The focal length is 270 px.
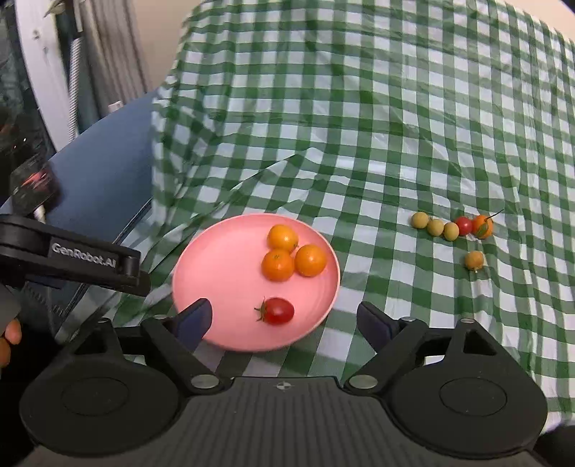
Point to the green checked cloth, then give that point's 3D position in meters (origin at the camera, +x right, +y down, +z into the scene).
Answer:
(359,144), at (0.146, -0.188, 0.489)

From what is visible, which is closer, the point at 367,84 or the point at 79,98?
the point at 367,84

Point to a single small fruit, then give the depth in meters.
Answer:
(474, 259), 0.303 meters

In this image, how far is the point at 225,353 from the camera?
26.4 centimetres

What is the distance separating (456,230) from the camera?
13.40 inches

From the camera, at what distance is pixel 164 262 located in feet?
1.146

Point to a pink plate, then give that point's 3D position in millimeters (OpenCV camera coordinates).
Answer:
[223,273], at (-78, 42, 332)

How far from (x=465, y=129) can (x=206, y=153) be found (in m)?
0.531

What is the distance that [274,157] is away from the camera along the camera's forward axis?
1.652 ft

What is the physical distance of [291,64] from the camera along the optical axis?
484 mm

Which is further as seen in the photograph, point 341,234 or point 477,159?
point 477,159

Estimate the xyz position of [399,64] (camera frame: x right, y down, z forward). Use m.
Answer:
(0.236, -0.365, 0.431)

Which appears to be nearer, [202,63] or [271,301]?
[271,301]

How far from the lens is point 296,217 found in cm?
40.6

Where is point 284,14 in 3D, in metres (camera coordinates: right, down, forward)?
(-0.002, -0.507, 0.444)

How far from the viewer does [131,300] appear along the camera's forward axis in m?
0.293

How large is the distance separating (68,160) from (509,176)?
2.518 ft

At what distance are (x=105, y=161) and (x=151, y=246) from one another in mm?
147

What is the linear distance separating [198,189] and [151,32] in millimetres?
803

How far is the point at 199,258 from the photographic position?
339 millimetres
